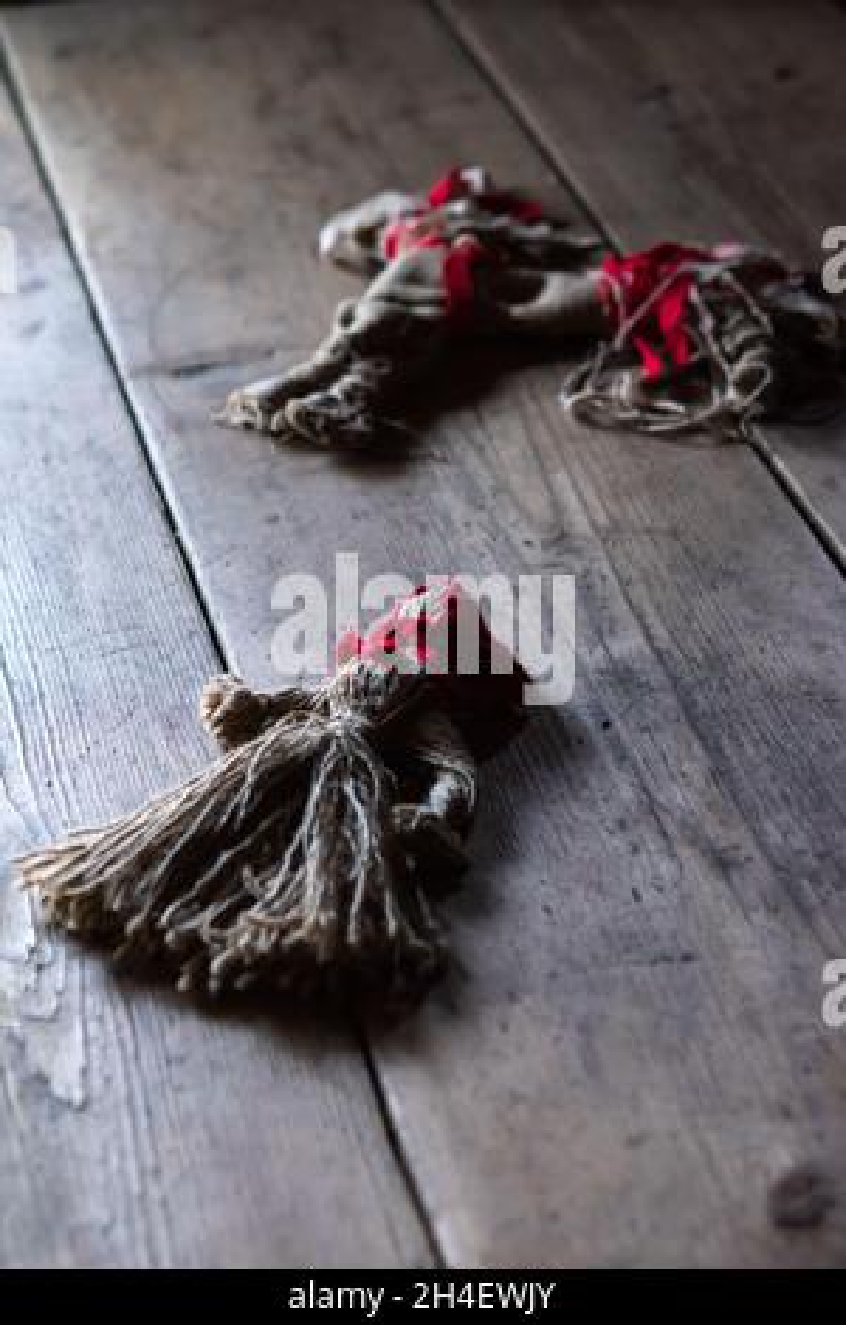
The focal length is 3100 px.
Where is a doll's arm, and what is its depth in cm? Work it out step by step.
Location: (246, 709)
Opposite edges: (201, 714), (314, 700)
Size in pixels = sqrt((314 - 201)^2 + (714 - 700)^2) = 114 px
True size: about 3.8 cm
Depth = focal length * true size / size in pixels = 3100 * 3.8 / 114 = 103.3 cm
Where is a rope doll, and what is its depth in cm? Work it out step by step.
Location: (305, 821)
Opposite edges: (125, 957), (520, 669)
Size in pixels = sqrt((520 - 125)^2 + (957 - 669)^2) = 489 px
True size: about 15.5 cm
Depth = focal length * true size / size in pixels = 3100 * 15.5 / 489 = 98.3 cm
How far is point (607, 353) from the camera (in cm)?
125.7
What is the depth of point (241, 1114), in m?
0.917
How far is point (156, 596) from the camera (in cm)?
111.9
